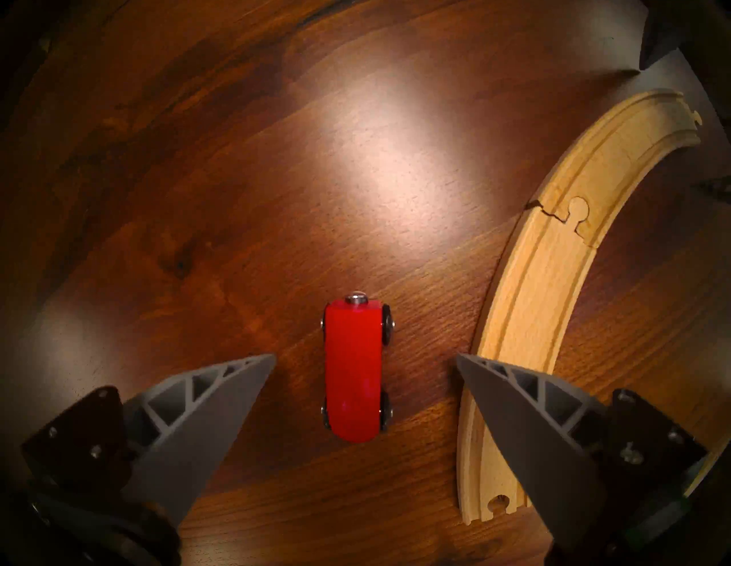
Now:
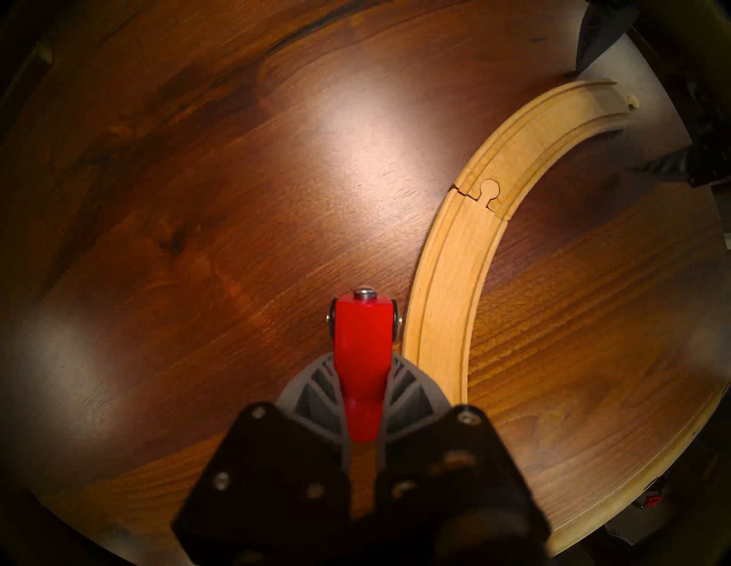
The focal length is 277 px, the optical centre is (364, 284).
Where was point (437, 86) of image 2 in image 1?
[510, 78]
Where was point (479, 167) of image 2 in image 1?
[566, 182]
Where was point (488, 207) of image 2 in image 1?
[576, 231]
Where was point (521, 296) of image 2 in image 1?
[600, 336]
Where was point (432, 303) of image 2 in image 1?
[507, 349]
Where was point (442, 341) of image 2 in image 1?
hidden
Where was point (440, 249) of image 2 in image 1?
[518, 282]
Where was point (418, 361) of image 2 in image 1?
hidden
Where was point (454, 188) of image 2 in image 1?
[537, 207]
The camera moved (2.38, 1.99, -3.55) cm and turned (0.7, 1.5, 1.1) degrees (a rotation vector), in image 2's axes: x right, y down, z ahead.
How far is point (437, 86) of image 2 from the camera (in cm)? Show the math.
Match in image 1: (510, 78)
Lens distortion: too large to triangulate
Estimated depth ≈ 16.7 cm
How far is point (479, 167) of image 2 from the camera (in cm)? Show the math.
Match in image 1: (566, 182)
Lens distortion: too large to triangulate
Estimated depth ≈ 16.1 cm
